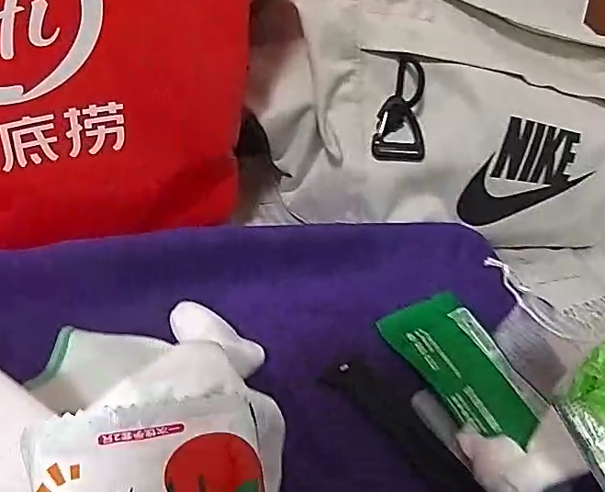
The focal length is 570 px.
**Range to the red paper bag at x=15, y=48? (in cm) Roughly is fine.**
The camera is 21cm from the red paper bag at x=15, y=48.

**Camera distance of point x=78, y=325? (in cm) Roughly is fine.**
About 26cm.

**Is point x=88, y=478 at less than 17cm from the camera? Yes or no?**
yes

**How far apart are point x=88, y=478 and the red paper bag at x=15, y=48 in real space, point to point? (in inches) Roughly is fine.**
Somewhere around 8in.

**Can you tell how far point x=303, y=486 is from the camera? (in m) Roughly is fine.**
Point x=303, y=486 sits about 0.22m away.

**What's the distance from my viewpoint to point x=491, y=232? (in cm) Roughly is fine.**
Approximately 37cm.

